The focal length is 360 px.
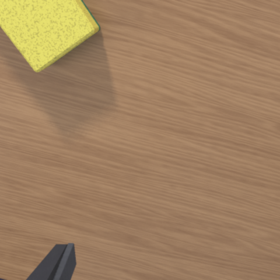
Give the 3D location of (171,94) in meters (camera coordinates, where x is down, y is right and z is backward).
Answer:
(-0.041, 0.029, -0.323)

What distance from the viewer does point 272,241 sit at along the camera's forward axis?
371mm

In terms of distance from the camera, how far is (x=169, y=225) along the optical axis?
0.373m

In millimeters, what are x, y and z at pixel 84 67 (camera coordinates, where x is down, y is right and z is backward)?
(-65, -49, -320)

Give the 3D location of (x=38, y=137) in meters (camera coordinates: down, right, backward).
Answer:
(-0.003, -0.098, -0.348)

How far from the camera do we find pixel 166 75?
1.039 feet

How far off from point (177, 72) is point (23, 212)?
218 millimetres

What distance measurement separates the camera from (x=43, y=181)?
1.199ft

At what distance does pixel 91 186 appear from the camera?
363 millimetres

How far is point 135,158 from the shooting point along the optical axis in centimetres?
34.8

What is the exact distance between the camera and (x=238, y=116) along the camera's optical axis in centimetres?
32.5

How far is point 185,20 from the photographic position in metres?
0.299

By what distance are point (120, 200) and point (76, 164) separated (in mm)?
58

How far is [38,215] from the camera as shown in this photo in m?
0.381
